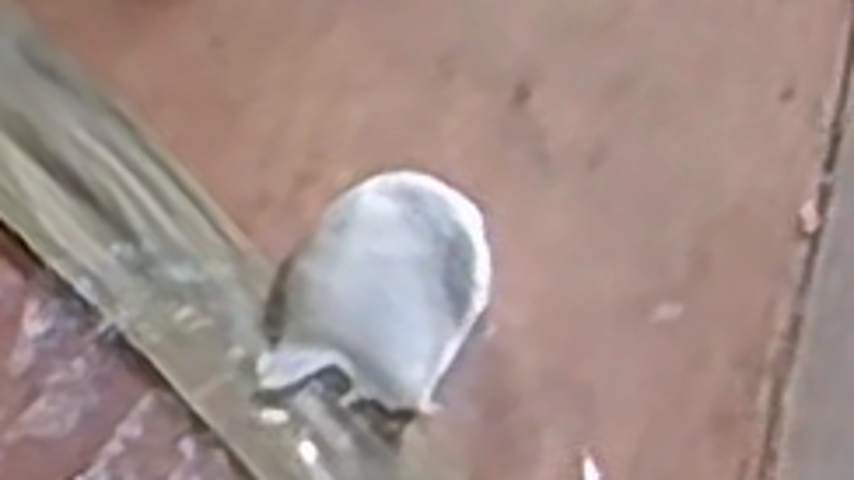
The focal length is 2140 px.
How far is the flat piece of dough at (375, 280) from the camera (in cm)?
65.2
